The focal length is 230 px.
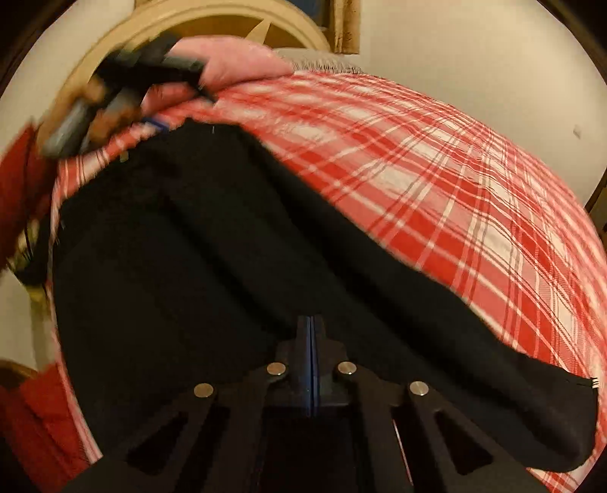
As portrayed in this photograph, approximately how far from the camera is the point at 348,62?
90.3 cm

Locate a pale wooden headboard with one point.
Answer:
(159,22)

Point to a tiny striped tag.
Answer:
[595, 382]

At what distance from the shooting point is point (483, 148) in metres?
0.45

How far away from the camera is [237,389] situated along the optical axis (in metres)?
0.07

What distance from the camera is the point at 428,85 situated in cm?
116.4

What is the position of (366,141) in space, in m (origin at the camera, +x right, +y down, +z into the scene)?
(0.099, -0.196, 0.338)

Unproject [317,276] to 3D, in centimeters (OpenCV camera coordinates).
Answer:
(0.8, 1.1, 16.8)

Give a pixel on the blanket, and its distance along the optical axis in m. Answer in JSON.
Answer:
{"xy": [436, 182], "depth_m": 0.288}

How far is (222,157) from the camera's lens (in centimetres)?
25.7

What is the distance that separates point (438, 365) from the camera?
0.425 ft

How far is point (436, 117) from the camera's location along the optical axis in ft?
1.77

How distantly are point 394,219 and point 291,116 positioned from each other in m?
0.30

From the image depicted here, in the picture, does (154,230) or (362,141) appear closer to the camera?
(154,230)

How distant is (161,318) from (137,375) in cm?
4.4

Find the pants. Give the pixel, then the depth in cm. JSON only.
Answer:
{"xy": [213, 242], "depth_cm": 16.8}

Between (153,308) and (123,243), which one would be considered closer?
(153,308)

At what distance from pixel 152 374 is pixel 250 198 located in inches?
6.81

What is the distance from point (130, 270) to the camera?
0.15 metres

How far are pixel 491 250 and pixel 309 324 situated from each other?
0.24 meters
